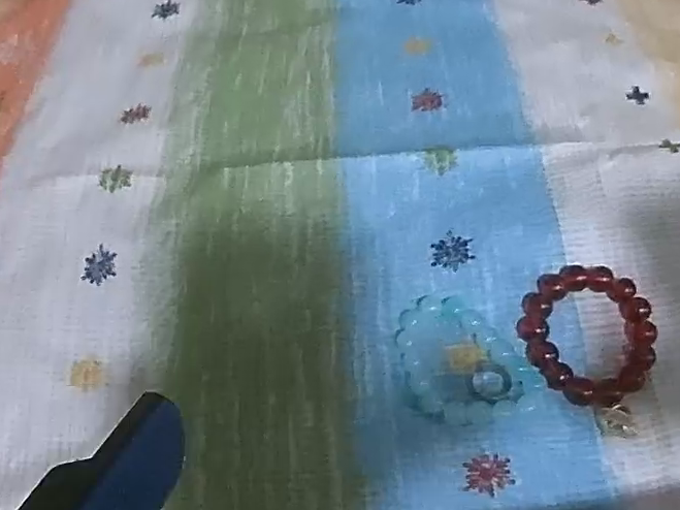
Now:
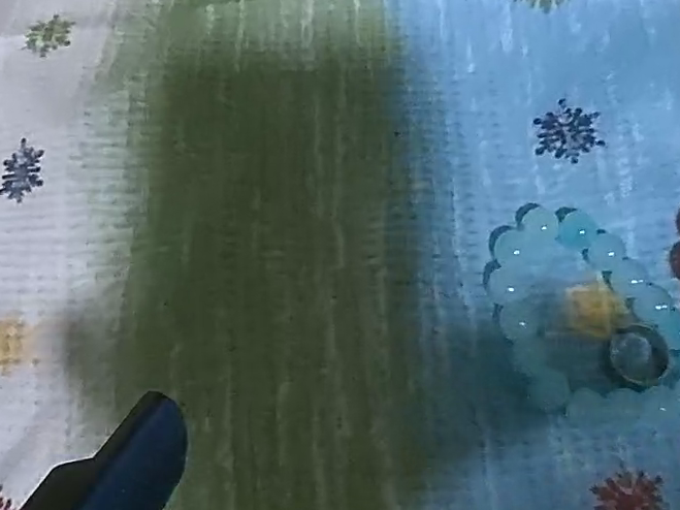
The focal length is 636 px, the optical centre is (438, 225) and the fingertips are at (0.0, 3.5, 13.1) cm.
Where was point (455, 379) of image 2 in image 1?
[375, 396]
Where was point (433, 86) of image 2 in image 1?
[367, 224]
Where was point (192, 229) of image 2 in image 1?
[215, 306]
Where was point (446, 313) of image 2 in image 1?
[371, 358]
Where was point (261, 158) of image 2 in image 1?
[259, 265]
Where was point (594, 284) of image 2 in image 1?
[466, 343]
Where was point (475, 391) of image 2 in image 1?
[387, 404]
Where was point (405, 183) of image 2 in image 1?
[348, 282]
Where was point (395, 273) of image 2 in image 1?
[340, 334]
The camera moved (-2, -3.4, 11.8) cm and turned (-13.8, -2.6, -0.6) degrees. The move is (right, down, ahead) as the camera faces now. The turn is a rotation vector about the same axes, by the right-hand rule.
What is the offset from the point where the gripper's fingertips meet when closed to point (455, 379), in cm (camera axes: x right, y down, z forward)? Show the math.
Same point in image 1: (375, 396)
Lens distortion: small
Corrected for the turn = (375, 396) rotated by (13.8, 2.6, 0.6) degrees = (405, 238)
Shift in y = 238 - 379 = -141 px
Pixels from centre = 238 - 225 = 13 px
Depth = (focal length * move down - pixels from centre * move ahead) / shift = (636 * (-3.4) - 13 * 11.8) / (-141) = (-2162.4 - 153.4) / (-141) = -2315.8 / (-141) = 16.4 cm
Right of the camera = (x - centre x) * depth / focal length = (455 - 438) * 16.4 / 636 = 0.4 cm
Down from the camera = (y - centre y) * depth / focal length = (379 - 225) * 16.4 / 636 = 4.0 cm
From the fingertips = (right, down, depth) - fingertips = (0.4, 4.0, 16.4) - (0.0, 3.5, 13.1) = (0.4, 0.5, 3.3) cm
Between the fingers? no
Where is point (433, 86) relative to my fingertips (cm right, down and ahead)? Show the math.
Same point in image 1: (367, 224)
Lens distortion: small
Corrected for the turn = (367, 224) rotated by (13.8, 2.6, 0.6) degrees = (395, 67)
Shift in x = 395 - 433 = -38 px
Pixels from centre = 395 - 438 = -43 px
Depth = (focal length * move right - pixels from centre * move ahead) / shift = (636 * (-2) - (-43) * 11.8) / (-38) = (-1272 - (-507.4)) / (-38) = -764.6 / (-38) = 20.1 cm
Right of the camera = (x - centre x) * depth / focal length = (433 - 438) * 20.1 / 636 = -0.2 cm
Down from the camera = (y - centre y) * depth / focal length = (86 - 225) * 20.1 / 636 = -4.4 cm
From the fingertips = (right, down, depth) - fingertips = (-0.2, -4.4, 20.1) - (0.0, 3.5, 13.1) = (-0.2, -7.9, 7.0) cm
Between the fingers? no
